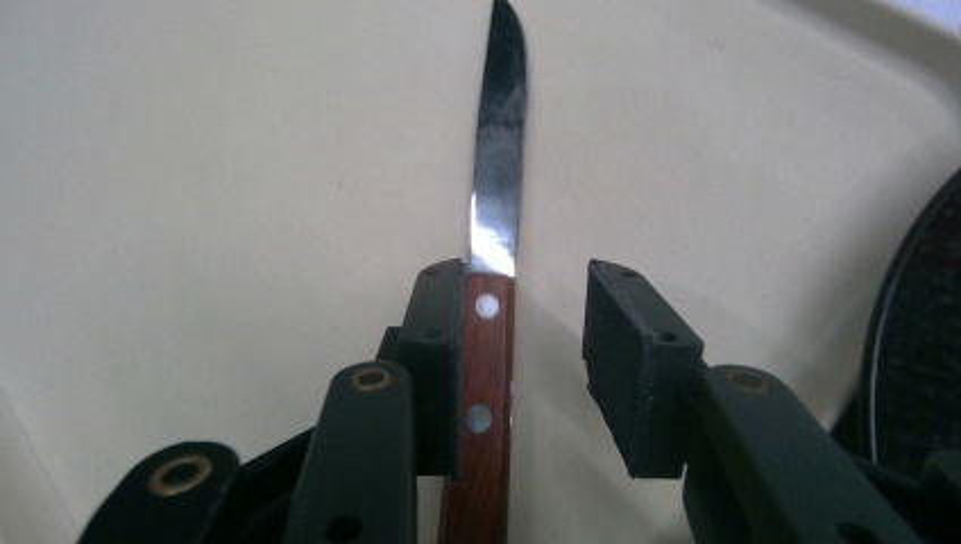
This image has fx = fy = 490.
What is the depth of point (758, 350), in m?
0.125
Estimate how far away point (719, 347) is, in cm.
12.6
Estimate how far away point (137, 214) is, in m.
0.162
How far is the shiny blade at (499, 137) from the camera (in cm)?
15.2
